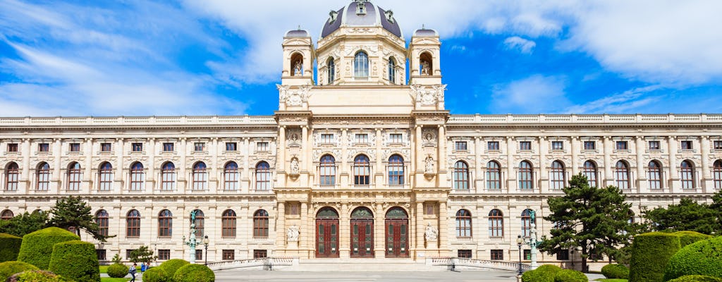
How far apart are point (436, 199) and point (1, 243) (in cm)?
3706

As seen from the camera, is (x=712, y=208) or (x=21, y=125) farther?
(x=21, y=125)

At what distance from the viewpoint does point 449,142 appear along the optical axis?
66188 millimetres

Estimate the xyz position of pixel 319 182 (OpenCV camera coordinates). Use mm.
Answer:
(-3989, 3989, 63031)

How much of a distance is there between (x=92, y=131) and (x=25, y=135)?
6882 mm

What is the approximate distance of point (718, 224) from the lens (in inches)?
2042

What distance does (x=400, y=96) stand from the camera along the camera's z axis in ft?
212

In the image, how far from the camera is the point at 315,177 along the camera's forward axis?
6281cm

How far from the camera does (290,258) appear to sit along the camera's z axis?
58.0 metres

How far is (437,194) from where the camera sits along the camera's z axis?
2384 inches

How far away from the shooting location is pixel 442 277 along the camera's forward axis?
45500 mm

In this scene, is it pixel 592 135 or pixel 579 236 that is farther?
pixel 592 135

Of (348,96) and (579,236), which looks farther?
(348,96)

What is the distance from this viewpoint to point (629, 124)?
6550cm

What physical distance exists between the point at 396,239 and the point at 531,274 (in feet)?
94.0

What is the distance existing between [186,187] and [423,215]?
2424 centimetres

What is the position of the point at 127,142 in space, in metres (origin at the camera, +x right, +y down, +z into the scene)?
(-23.98, 0.11, 66.88)

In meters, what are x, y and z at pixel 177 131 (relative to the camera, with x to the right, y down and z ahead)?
(-18.83, -0.98, 66.81)

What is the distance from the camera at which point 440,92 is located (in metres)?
63.4

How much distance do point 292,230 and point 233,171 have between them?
10848 millimetres

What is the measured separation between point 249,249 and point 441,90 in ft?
80.3
